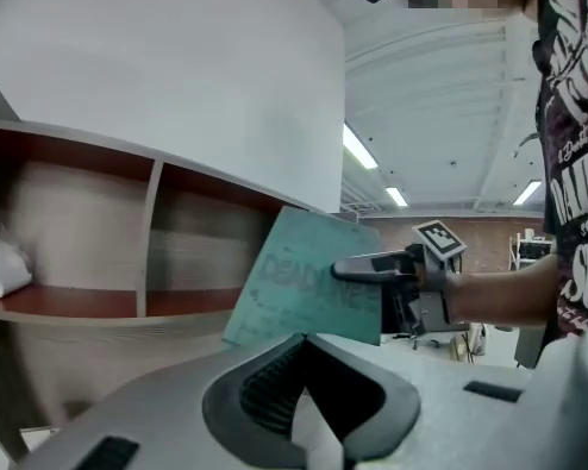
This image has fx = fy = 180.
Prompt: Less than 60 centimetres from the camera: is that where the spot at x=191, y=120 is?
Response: yes

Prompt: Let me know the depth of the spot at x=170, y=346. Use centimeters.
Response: 29.6 centimetres

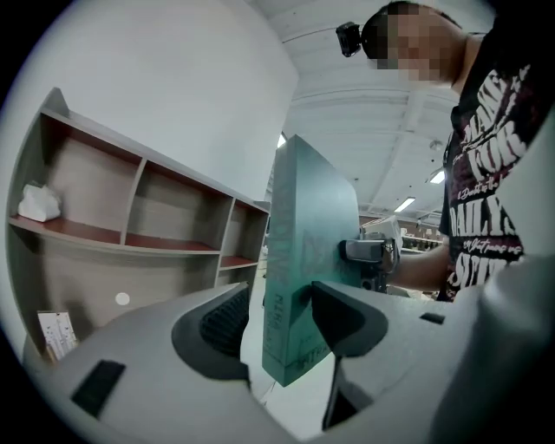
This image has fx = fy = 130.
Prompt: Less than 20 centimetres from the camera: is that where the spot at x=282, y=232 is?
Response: yes

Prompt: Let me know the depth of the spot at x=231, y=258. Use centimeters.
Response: 60.9 centimetres

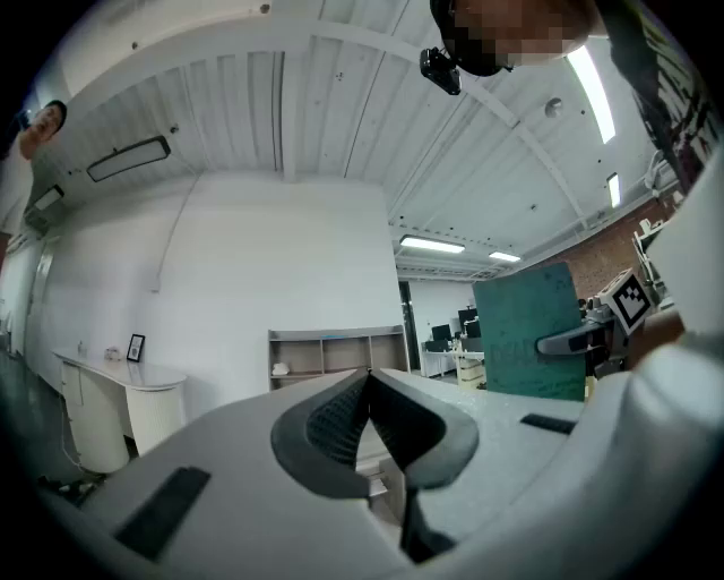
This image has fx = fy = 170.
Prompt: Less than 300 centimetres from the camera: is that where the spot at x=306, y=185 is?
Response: yes

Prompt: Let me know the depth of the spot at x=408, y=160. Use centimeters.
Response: 149.4 centimetres

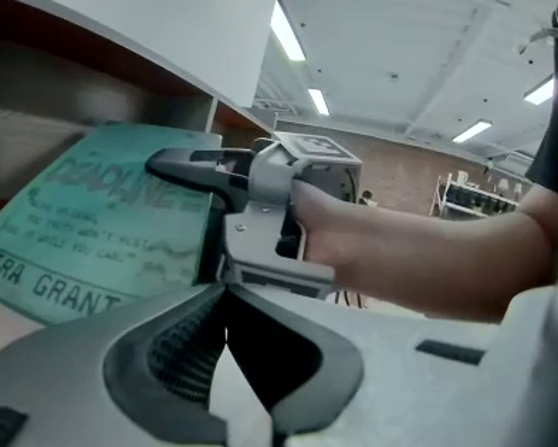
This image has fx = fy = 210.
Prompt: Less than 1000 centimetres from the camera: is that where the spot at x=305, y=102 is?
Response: yes

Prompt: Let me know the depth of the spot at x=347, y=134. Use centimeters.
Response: 456.6 centimetres

